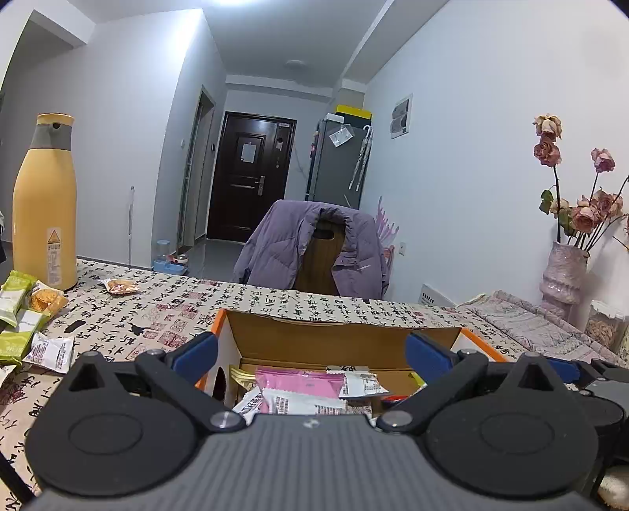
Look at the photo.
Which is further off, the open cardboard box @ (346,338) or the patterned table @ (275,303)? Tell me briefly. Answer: Farther: the patterned table
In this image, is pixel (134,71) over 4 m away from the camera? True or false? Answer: false
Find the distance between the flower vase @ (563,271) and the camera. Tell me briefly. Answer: 0.555 m or so.
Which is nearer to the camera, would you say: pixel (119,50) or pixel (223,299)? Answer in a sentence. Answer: That would be pixel (223,299).
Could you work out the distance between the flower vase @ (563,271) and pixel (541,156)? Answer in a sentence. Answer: The distance is about 0.300 m.
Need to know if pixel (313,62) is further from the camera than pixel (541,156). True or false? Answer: true
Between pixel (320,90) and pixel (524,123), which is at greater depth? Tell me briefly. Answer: Pixel (320,90), by depth.
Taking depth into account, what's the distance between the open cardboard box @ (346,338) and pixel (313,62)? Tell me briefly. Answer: 3.916 m or so.
